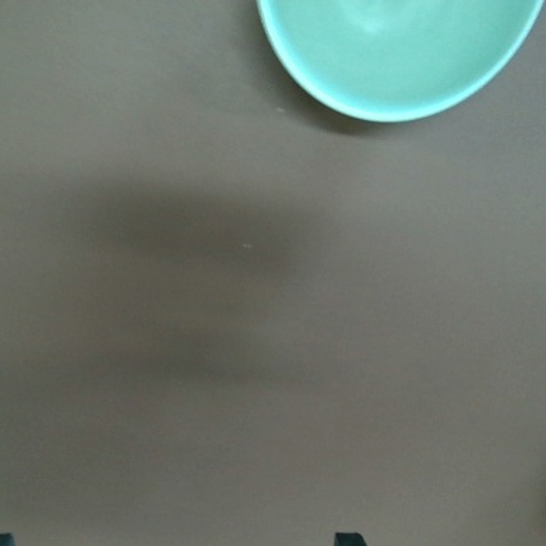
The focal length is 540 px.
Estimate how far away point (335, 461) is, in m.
0.40
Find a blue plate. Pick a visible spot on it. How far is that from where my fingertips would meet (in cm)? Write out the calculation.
Where the fingertips would meet: pixel (175, 545), depth ≈ 16.4 cm
Blue plate: pixel (377, 59), depth ≈ 29.0 cm
Forward = object depth - fingertip depth = 29.0 - 16.4 = 12.6 cm
Right of the fingertips ≈ 10.1 cm
Down from the fingertips ≈ -21.4 cm
Total distance = sqrt(forward^2 + right^2 + down^2) = sqrt(12.6^2 + 10.1^2 + (-21.4)^2) = 26.8 cm
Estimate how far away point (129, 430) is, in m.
0.40
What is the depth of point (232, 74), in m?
0.31
